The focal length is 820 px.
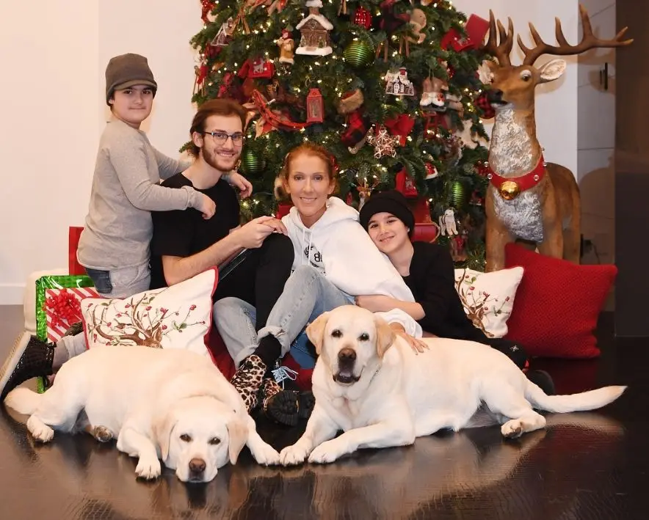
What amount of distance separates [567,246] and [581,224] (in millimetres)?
970

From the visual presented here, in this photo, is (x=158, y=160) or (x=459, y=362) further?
(x=158, y=160)

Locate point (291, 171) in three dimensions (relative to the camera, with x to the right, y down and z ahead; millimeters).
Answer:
(-151, -399, 3730)

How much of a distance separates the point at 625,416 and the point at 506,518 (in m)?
1.26

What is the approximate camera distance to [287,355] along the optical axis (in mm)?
3848

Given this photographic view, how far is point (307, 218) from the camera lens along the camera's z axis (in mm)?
3818

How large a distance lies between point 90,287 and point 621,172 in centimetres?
338

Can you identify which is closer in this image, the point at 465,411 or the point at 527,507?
the point at 527,507

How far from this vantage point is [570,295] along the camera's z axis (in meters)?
4.52

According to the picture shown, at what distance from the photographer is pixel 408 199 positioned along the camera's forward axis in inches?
204

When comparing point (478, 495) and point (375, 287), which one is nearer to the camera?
point (478, 495)

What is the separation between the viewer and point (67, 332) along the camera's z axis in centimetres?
392

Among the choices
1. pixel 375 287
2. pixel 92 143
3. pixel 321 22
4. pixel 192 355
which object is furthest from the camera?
pixel 92 143

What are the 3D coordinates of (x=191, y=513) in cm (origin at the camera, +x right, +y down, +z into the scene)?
(-37, 70, 227)

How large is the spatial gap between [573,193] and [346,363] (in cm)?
307

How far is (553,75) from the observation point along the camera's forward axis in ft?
16.9

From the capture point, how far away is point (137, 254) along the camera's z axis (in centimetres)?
372

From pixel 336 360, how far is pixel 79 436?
1.02 m

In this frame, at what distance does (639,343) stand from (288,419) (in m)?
2.78

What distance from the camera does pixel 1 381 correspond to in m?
3.49

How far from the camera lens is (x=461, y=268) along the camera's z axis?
4742 millimetres

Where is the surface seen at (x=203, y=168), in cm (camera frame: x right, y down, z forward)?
(-56, -42, 379)

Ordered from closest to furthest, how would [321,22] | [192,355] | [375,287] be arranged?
[192,355] → [375,287] → [321,22]
